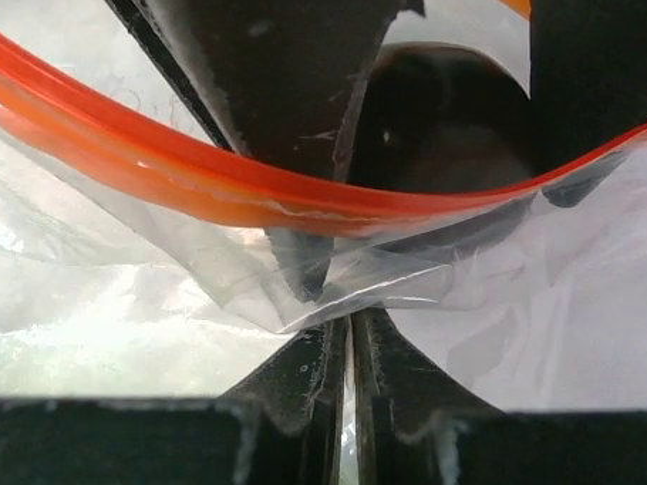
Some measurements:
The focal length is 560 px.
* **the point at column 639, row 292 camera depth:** 18.2 cm
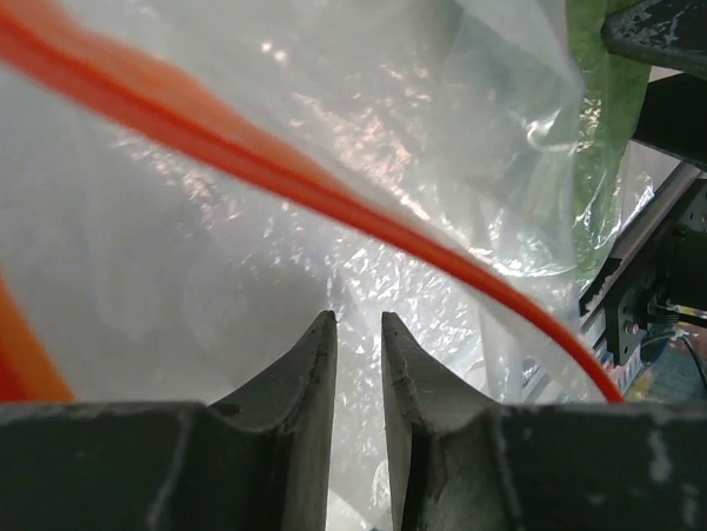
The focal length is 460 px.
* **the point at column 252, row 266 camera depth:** 13.9 cm
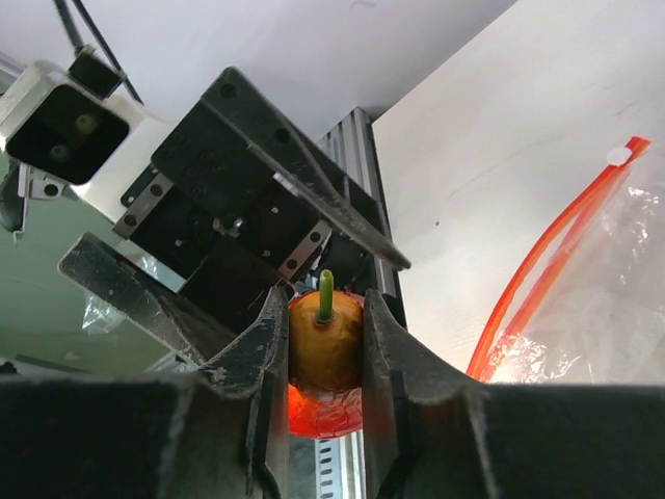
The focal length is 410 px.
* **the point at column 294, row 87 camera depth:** 67.2 cm
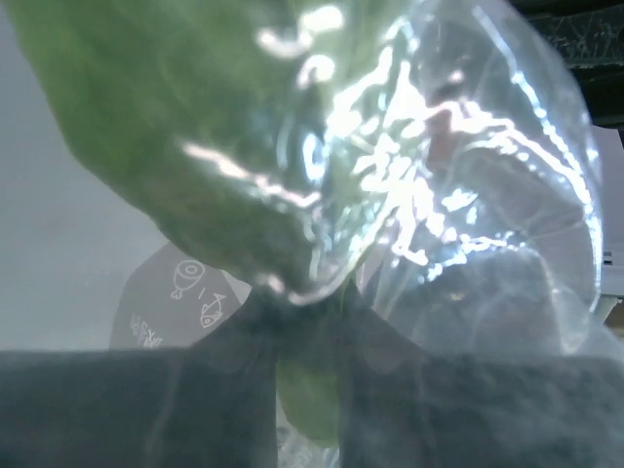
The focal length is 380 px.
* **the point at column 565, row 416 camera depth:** 3.0 cm
